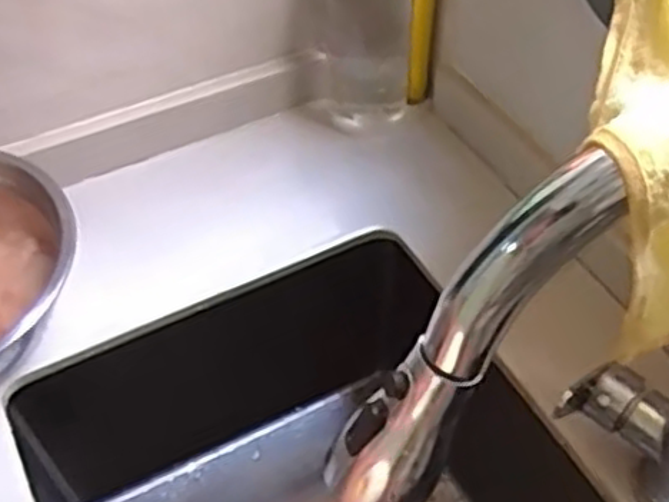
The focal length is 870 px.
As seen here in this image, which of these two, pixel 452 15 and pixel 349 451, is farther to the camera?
pixel 452 15

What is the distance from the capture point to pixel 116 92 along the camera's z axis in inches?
31.06

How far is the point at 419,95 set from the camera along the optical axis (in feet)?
2.93

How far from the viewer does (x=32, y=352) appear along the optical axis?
0.66 meters

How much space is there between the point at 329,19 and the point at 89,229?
0.29 m

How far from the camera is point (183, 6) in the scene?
0.78 meters

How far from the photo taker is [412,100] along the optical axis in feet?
2.90

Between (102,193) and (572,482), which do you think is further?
(572,482)

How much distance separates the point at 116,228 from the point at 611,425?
0.43 meters

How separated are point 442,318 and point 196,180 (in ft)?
1.70

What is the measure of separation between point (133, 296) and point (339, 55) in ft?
1.01

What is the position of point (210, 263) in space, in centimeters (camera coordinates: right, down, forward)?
(-10.5, 1.1, 74.5)

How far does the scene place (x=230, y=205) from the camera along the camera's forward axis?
2.616 ft

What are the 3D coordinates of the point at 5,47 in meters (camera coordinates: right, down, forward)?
(-0.253, -0.156, 0.679)

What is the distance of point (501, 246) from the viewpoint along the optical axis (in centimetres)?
31.3

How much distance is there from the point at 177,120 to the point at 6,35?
18.6cm

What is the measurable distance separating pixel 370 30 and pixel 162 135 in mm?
216

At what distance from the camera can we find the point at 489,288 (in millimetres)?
321

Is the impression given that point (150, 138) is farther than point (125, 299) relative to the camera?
Yes

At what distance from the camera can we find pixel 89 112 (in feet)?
2.56

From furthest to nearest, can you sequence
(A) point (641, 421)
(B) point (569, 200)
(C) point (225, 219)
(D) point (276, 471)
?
(D) point (276, 471) > (C) point (225, 219) > (A) point (641, 421) > (B) point (569, 200)

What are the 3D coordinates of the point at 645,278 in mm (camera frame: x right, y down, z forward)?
(120, 10, 333)

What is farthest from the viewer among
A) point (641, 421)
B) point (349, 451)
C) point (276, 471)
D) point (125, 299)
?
point (276, 471)
